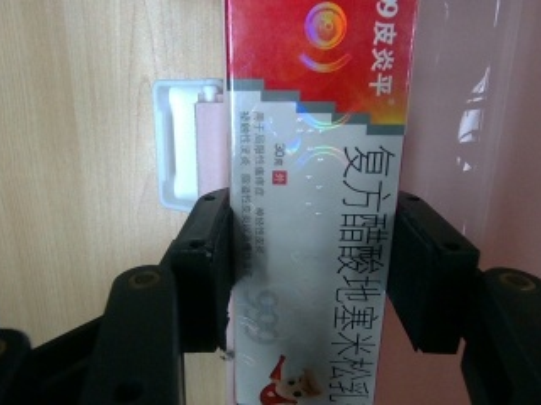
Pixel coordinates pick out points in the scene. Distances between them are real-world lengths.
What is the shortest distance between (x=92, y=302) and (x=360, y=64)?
0.261m

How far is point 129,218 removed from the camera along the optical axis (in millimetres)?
249

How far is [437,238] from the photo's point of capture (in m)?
0.075

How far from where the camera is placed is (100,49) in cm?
22.1

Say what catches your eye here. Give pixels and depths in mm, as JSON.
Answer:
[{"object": "red-and-silver printed carton", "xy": [318, 169], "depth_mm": 85}]

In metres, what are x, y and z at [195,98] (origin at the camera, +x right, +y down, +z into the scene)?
(-0.046, -0.064, 0.227)

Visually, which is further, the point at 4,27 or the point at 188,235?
the point at 4,27

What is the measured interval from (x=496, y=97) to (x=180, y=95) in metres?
0.195

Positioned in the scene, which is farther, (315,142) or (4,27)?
(4,27)

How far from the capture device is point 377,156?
0.275 ft

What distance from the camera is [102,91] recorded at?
0.228 meters

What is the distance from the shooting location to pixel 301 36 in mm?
78

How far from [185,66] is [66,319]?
0.202m

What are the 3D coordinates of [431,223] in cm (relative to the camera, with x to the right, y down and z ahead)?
(3.6, 0.5, 8.1)

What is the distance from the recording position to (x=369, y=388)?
98 mm

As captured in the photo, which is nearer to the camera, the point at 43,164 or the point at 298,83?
the point at 298,83

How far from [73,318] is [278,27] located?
0.890ft

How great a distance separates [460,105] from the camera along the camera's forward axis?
8.90 inches
